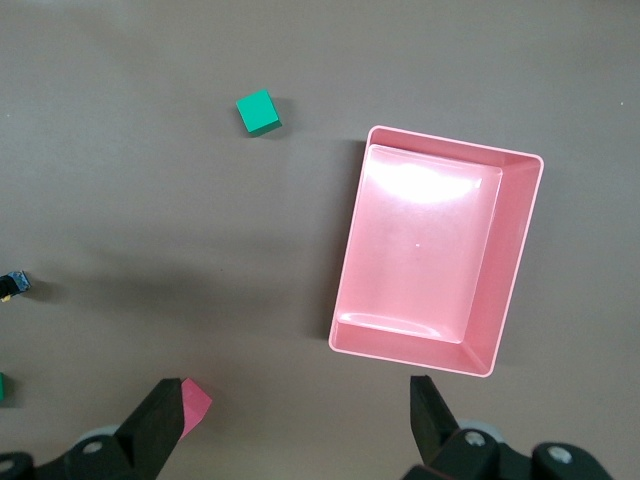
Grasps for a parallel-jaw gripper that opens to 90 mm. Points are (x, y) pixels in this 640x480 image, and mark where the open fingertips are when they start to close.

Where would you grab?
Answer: [[240, 123], [282, 105]]

